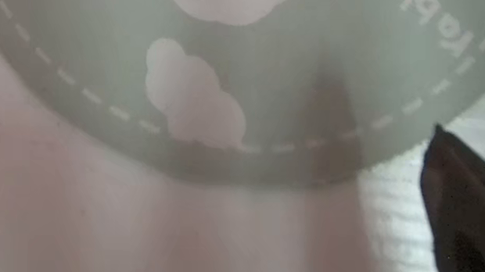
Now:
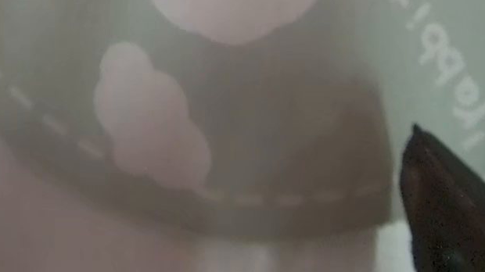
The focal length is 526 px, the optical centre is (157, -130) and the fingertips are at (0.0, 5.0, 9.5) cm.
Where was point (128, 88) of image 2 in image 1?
[170, 74]
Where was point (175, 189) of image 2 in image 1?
[221, 148]
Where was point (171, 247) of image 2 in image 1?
[223, 198]
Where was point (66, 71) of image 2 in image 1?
[121, 69]
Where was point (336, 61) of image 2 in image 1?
[331, 22]
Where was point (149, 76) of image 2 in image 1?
[184, 62]
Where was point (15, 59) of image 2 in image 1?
[83, 67]
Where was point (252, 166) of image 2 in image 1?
[279, 119]
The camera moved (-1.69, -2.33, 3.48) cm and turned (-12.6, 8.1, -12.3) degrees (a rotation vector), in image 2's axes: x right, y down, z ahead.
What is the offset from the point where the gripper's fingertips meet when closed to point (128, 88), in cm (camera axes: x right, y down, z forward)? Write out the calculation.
In image 1: (170, 74)
Lens distortion: small
With the camera's turn undone = (170, 74) rotated by (12.6, -8.1, 12.3) degrees = (67, -58)
Shift in y = -58 − 88 = -146 px
Pixels from centre = -58 − (-130) = 72 px
Depth = (focal length × move down − pixels from centre × move ahead) ÷ shift = (526 × (-2.33) − 72 × 3.48) ÷ (-146) = (-1225.58 − 250.56) ÷ (-146) = -1476.14 ÷ (-146) = 10.1 cm
Right of the camera ≈ -0.6 cm
Down from the camera ≈ 3.9 cm
Offset = (right, down, depth) − fingertips = (-0.6, 3.9, 10.1) − (0.0, 5.0, 9.5) = (-0.6, -1.1, 0.6) cm
Between the fingers? maybe
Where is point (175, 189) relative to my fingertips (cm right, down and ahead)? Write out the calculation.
In image 1: (221, 148)
Lens distortion: small
With the camera's turn undone = (221, 148) rotated by (12.6, -8.1, 12.3) degrees = (101, 13)
Shift in y = 13 − 189 = -176 px
Pixels from centre = 13 − (-130) = 143 px
Depth = (focal length × move down − pixels from centre × move ahead) ÷ shift = (526 × (-2.33) − 143 × 3.48) ÷ (-176) = (-1225.58 − 497.64) ÷ (-176) = -1723.22 ÷ (-176) = 9.8 cm
Right of the camera ≈ 0.3 cm
Down from the camera ≈ 5.6 cm
Offset = (right, down, depth) − fingertips = (0.3, 5.6, 9.8) − (0.0, 5.0, 9.5) = (0.3, 0.6, 0.3) cm
Between the fingers? yes
